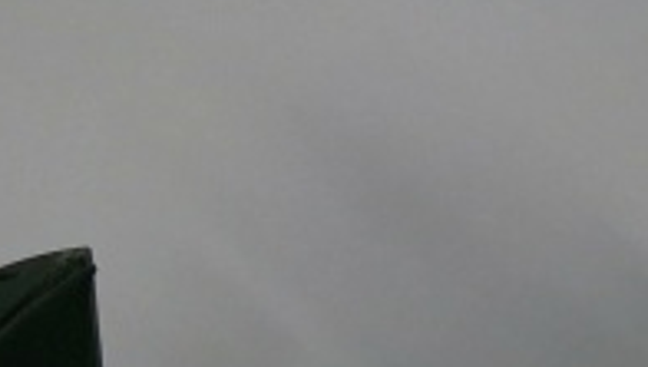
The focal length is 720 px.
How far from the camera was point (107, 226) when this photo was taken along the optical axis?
166 mm

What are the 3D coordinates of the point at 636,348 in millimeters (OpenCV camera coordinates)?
(61, 32, 136)

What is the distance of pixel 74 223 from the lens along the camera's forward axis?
0.550 feet

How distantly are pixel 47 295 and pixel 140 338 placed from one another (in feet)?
0.241

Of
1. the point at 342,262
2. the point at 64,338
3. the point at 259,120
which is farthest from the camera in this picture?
the point at 259,120

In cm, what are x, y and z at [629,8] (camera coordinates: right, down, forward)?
(8.2, -4.7, 18.9)

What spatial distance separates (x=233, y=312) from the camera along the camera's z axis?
0.493 feet

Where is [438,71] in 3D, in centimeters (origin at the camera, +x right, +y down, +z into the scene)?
(2.9, -2.8, 18.3)

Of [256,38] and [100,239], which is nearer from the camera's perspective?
[100,239]

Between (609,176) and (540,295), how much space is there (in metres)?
0.035

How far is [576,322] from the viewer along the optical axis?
14.0 centimetres

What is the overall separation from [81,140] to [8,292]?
0.108 meters

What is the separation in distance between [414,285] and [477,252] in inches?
0.62

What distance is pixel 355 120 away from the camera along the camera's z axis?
176 millimetres

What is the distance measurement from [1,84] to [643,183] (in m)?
0.163

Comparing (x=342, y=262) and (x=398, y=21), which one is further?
(x=398, y=21)

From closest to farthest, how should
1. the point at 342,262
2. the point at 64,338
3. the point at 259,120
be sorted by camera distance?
the point at 64,338, the point at 342,262, the point at 259,120

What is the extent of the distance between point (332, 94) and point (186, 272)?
5.8 centimetres

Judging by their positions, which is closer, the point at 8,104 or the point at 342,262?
the point at 342,262

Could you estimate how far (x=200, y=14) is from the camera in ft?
0.668

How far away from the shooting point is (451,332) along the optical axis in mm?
142

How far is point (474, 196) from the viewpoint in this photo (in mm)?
160

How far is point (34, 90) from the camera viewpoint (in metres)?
0.194
